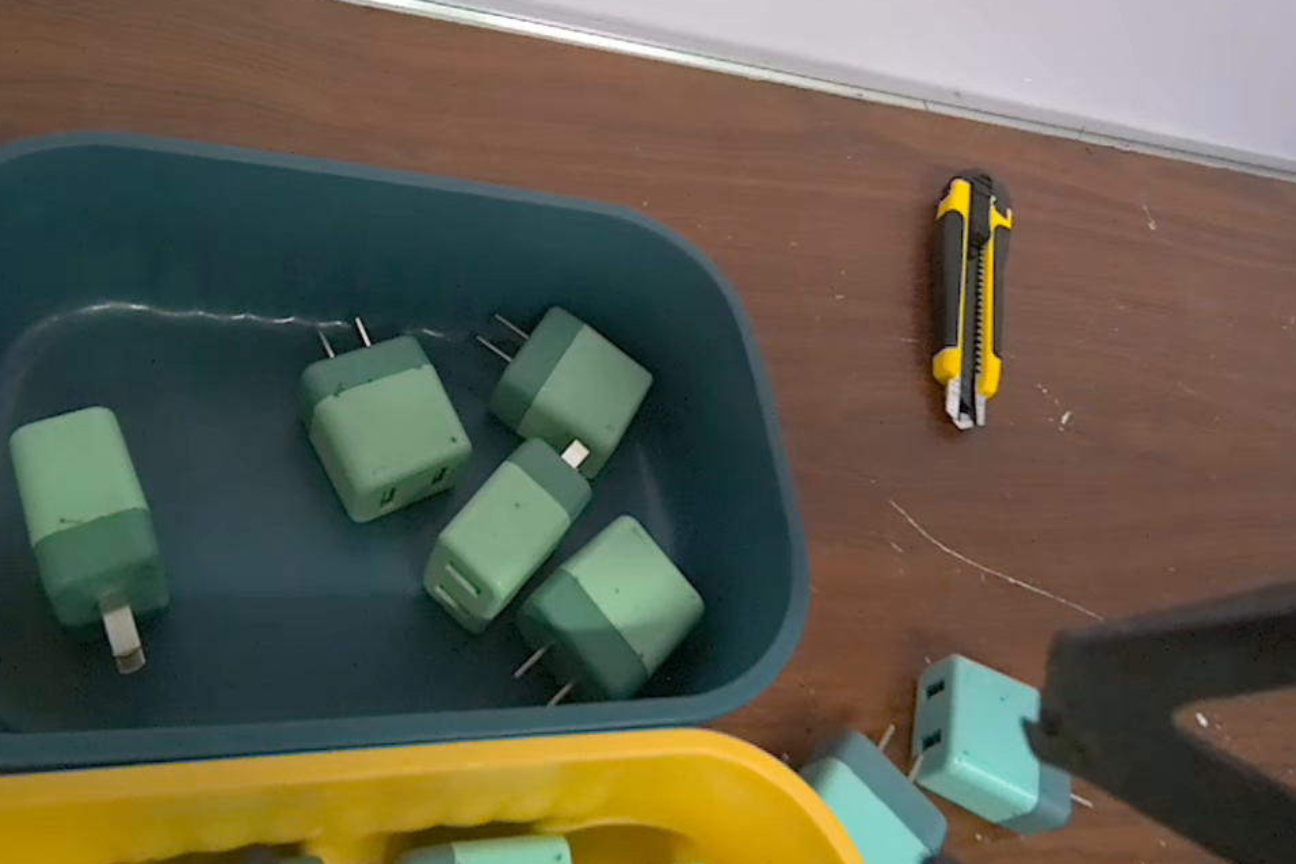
Operator: What is the direct line distance between the dark teal bin seen at (140, 274) and the pale blue block seen at (980, 767), in cm? Reply in plain English.
Robot: My estimate is 31.4 centimetres.
Operator: Estimate the teal plug seen at (384, 427)'s real width, not how big it looks in the image. Measure in cm. Reply in plain English.
Robot: Close to 4.3 centimetres.
